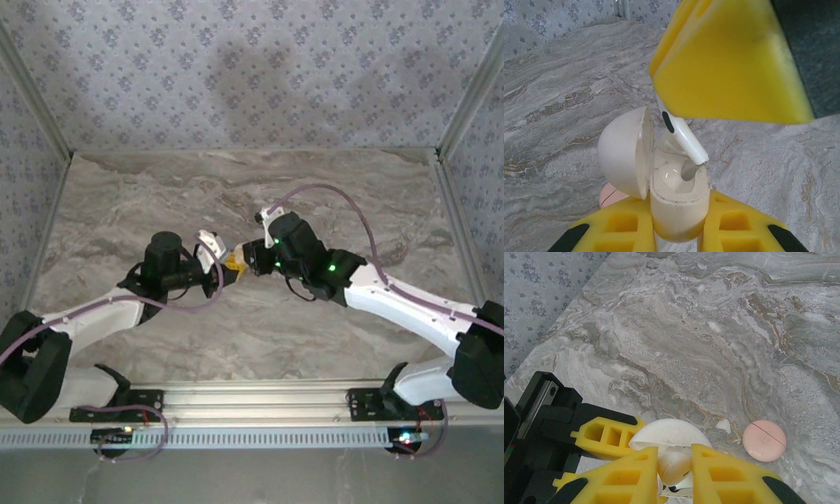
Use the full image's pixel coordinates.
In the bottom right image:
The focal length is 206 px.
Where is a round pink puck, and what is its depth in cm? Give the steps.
Position in the image: (764, 440)
Edge pixels: (764, 420), (764, 461)
Span in the image = 461 - 420 = 41 px
Physical span ≈ 4.9 cm
Distance = focal length × physical span / span in the image = 206 × 4.9 / 41 = 24.6 cm
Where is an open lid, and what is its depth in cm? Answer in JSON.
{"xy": [669, 435], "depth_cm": 10.6}
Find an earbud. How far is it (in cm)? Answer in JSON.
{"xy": [673, 467], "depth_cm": 9.1}
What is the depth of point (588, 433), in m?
0.12
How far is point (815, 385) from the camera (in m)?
0.27
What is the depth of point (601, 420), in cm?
12.8
